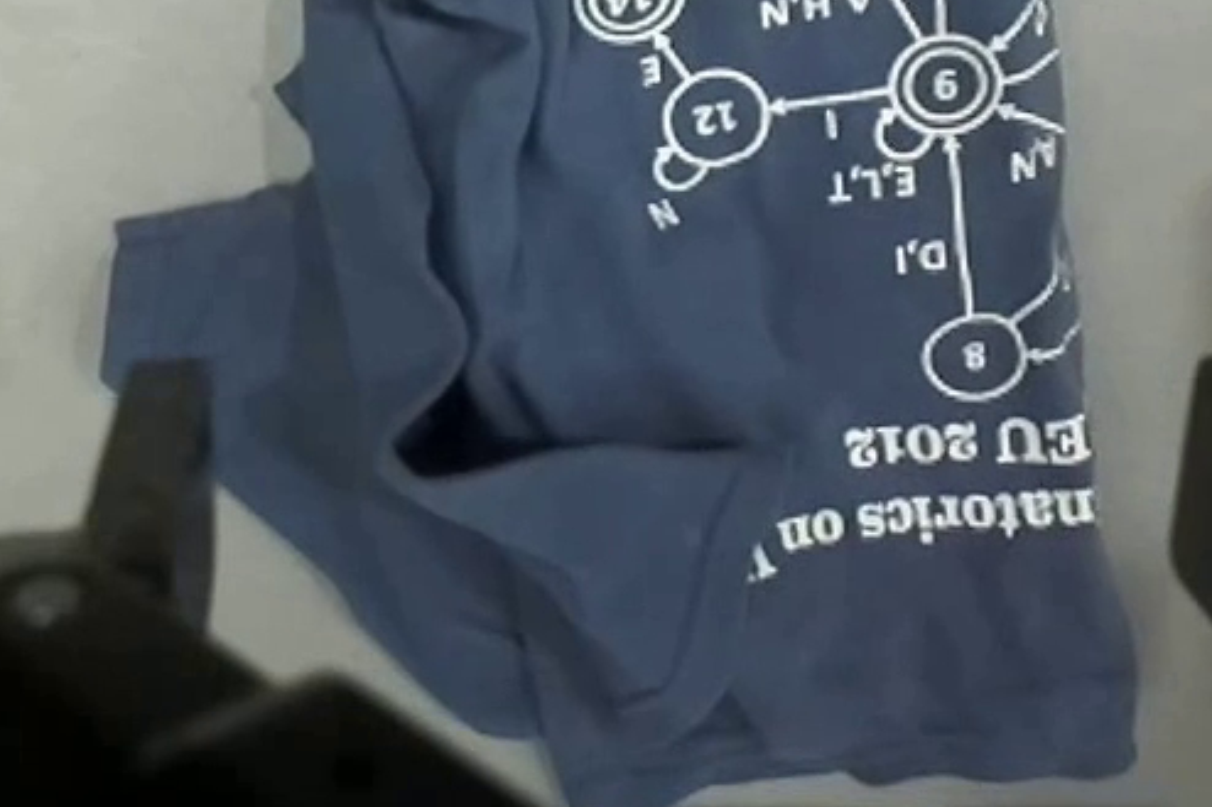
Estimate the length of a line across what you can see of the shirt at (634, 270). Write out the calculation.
True span: about 26.4 cm
Endpoints: (103, 335), (1063, 218)
Span in the image = sqrt((1063 - 103)^2 + (335 - 218)^2) = 967 px
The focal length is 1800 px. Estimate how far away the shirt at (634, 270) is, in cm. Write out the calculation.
Distance from the camera = focal length * true span / span in the image = 1800 * 26.4 / 967 = 49.1 cm
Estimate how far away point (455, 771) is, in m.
0.09
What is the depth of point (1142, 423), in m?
0.54
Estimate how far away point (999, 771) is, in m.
0.55
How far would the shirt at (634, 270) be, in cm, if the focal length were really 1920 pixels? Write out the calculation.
Distance from the camera = focal length * true span / span in the image = 1920 * 26.4 / 967 = 52.4 cm
